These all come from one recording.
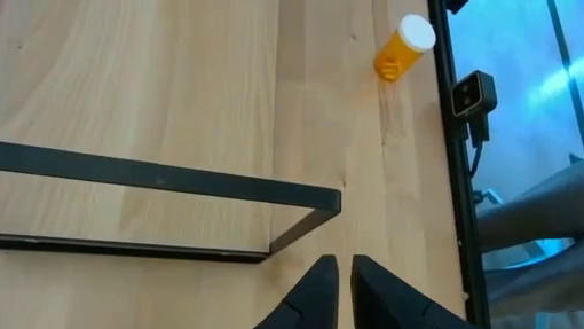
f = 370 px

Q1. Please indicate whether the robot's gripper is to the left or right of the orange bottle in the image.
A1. left

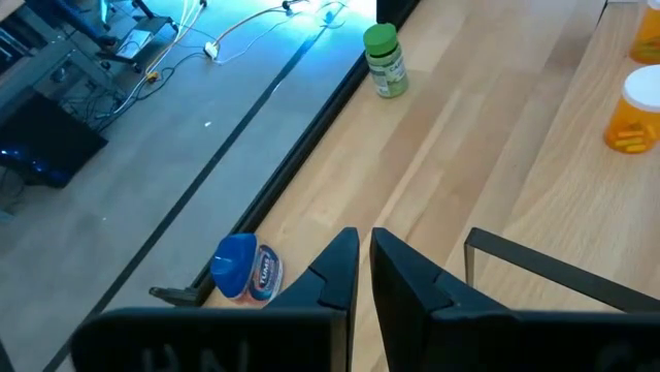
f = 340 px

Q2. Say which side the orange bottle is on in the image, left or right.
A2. right

